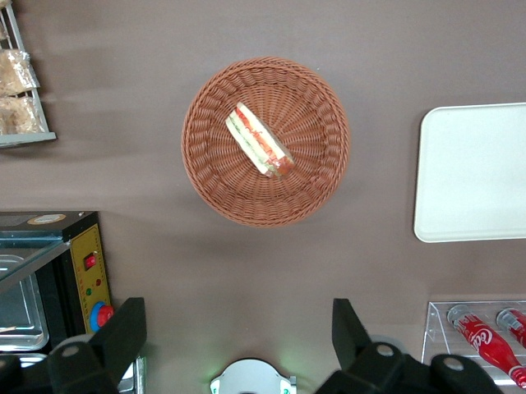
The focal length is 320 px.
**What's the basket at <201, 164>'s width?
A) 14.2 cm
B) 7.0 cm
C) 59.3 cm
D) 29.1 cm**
D

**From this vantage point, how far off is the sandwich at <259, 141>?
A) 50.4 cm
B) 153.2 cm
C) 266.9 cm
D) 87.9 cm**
A

